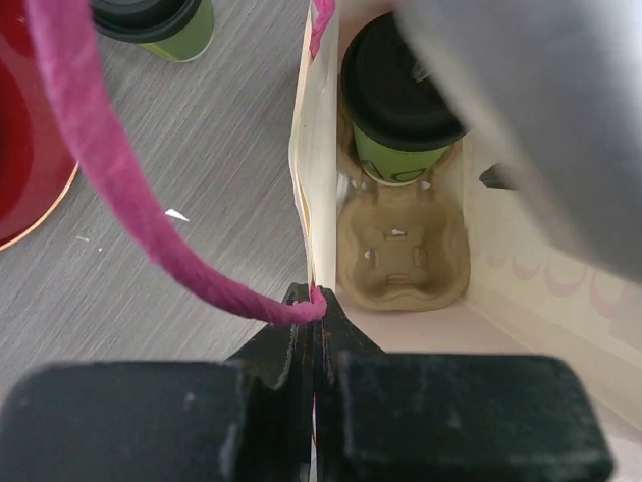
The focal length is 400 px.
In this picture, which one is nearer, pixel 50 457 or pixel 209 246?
pixel 50 457

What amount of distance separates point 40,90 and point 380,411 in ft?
1.35

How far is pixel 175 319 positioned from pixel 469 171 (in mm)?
293

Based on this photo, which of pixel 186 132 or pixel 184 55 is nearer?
pixel 184 55

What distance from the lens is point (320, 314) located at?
110 millimetres

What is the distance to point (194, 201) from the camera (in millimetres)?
364

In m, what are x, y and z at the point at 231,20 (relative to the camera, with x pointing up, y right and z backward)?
(0.188, -0.076, -0.340)

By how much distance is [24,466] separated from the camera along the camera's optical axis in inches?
1.13

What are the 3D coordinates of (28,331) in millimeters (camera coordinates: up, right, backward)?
(-85, -276, -372)

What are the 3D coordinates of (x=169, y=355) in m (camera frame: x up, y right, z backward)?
(-0.111, -0.147, -0.386)

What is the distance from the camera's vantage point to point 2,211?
34.7 centimetres

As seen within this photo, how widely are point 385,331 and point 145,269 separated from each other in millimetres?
227

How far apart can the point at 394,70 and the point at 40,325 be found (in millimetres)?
383

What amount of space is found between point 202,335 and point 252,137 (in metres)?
0.19

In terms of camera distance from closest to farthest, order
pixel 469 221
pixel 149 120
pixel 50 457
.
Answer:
pixel 50 457, pixel 469 221, pixel 149 120

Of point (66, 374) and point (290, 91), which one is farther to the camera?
point (290, 91)

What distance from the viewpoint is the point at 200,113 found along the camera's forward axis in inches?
13.82

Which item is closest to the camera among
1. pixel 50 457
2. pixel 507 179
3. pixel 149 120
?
pixel 50 457

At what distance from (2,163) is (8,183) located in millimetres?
18

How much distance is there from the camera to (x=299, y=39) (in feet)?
1.14

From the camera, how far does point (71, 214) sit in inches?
14.06

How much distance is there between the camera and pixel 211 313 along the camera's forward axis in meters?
0.38

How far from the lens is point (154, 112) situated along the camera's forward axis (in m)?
0.35
